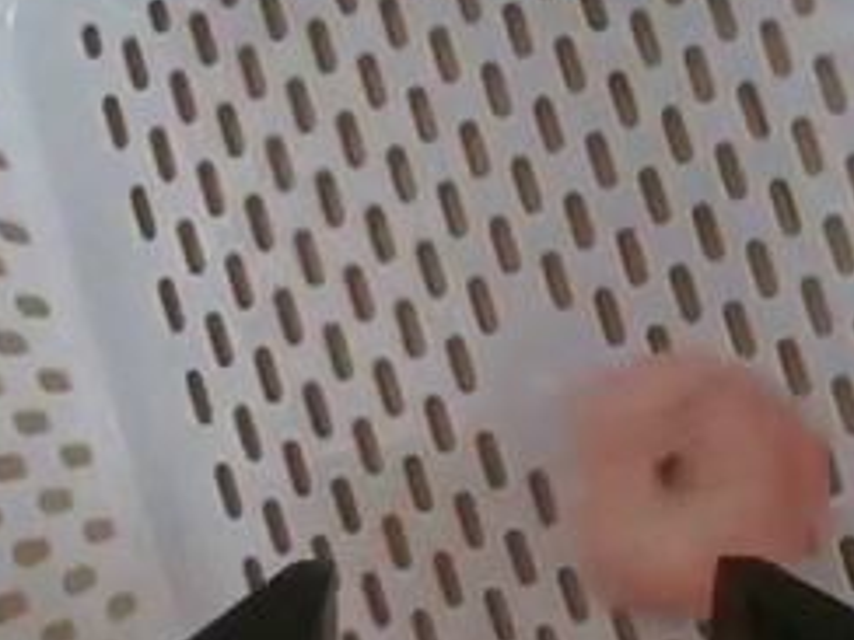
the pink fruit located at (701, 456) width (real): 0.034 m
